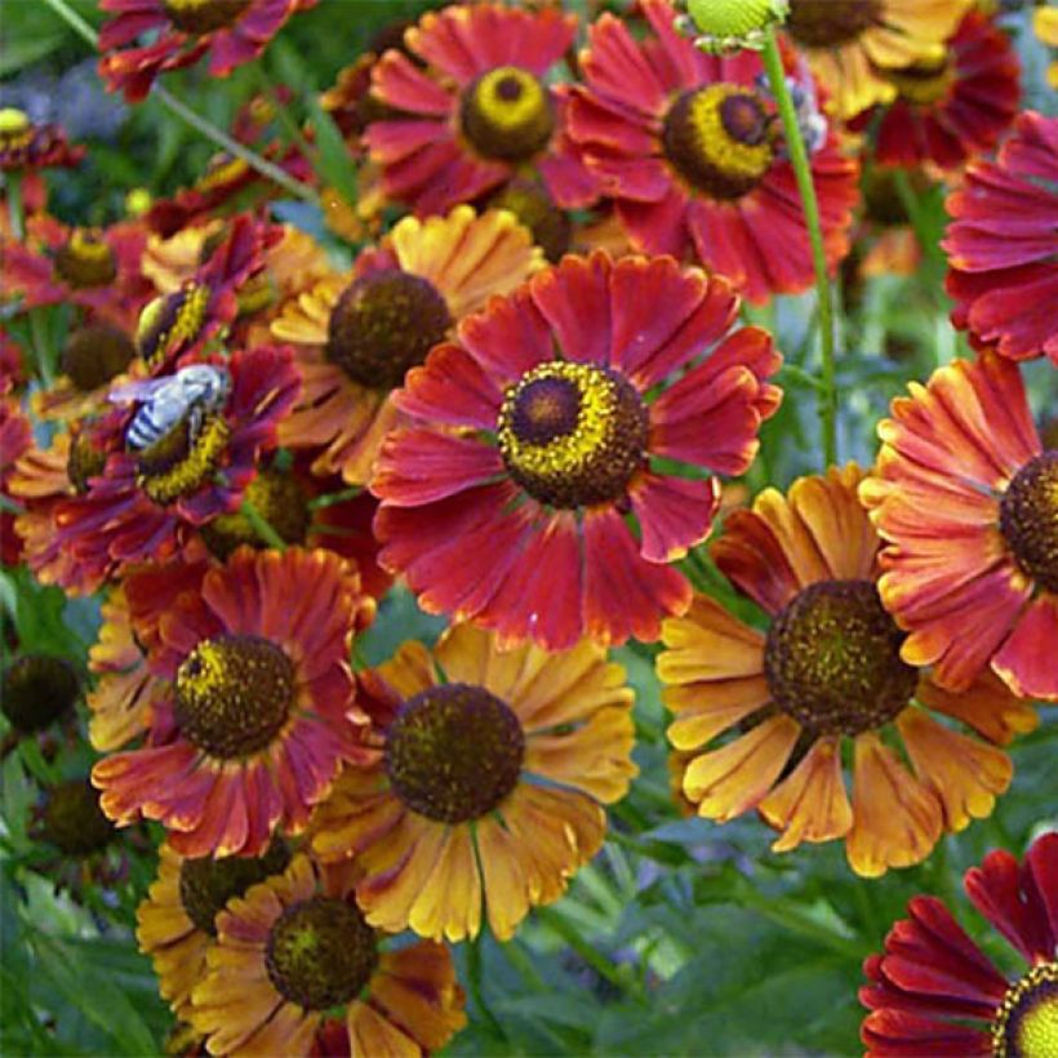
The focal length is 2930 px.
please estimate depth for the flower stem @ [812, 235]
Give it in mm. Return JSON.
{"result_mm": 391}
Tell me the distance from the camera to the yellow pollen ring @ [574, 439]. Give it in mm. Return JSON.
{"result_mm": 394}
Give the depth of the flower center @ [838, 659] relative to the camera. Give it in mm. Return JSON.
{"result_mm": 379}
Can you tell how far the red flower @ [573, 449] is from the camera, in mm? Return JSON.
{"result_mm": 395}
Given the spot at pixel [826, 155] and the flower @ [823, 693], return the one closer to the camera. Return JSON.
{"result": "flower @ [823, 693]"}
i need the depth for the orange petal @ [888, 812]
Give it in mm. Return JSON.
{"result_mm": 376}
Could you estimate how far the spot at pixel [259, 879] is from the camera, in mm? Return JSON.
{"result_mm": 421}
Is the spot at pixel [1004, 383] less than 800 mm away from where the picture was taken? Return JSON.
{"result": true}
